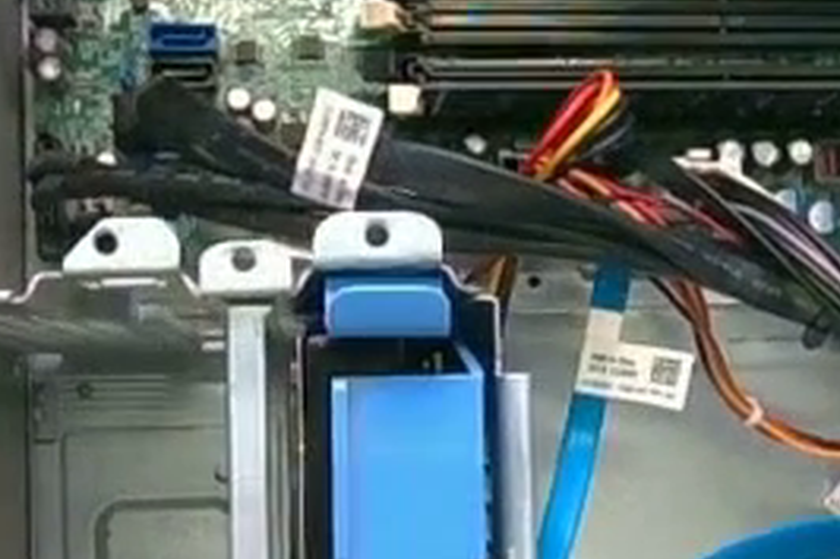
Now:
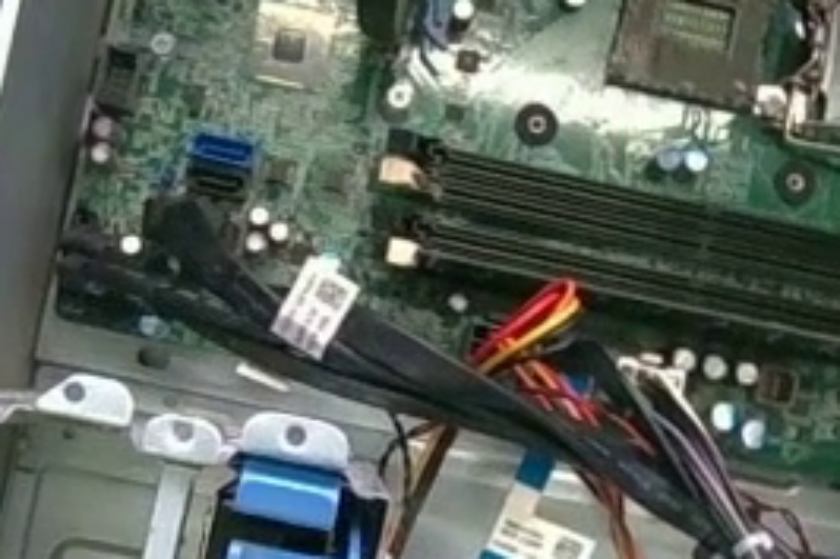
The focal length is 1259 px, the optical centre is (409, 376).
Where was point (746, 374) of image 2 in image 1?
[800, 153]
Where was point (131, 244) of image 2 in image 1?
[106, 158]
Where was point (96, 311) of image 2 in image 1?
hidden
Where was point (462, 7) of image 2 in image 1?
out of view
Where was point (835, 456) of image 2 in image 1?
out of view
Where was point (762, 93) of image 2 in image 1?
out of view
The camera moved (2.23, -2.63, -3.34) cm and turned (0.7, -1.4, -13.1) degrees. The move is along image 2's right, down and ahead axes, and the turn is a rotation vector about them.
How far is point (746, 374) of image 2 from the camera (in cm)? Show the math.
Match in image 1: (800, 153)
Lens distortion: small
Corrected for the turn = (800, 153) rotated by (-0.7, 1.4, 13.1) degrees = (872, 265)
Shift in x = 872 - 746 = 126 px
Pixels from centre = 872 - 409 = 463 px
Depth = (focal length × move right - pixels from centre × move ahead) / shift = (1259 × 2.23 - 463 × (-3.34)) / 126 = (2807.57 - (-1546.42)) / 126 = 4353.99 / 126 = 34.6 cm
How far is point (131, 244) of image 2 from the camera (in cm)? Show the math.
Match in image 1: (106, 158)
Lens distortion: small
Corrected for the turn = (106, 158) rotated by (-0.7, 1.4, 13.1) degrees = (194, 116)
Shift in y = 116 - 244 = -128 px
Pixels from centre = 116 - 376 = -260 px
Depth = (focal length × move down - pixels from centre × move ahead) / shift = (1259 × (-2.63) - (-260) × (-3.34)) / (-128) = (-3311.17 - 868.4) / (-128) = -4179.57 / (-128) = 32.7 cm
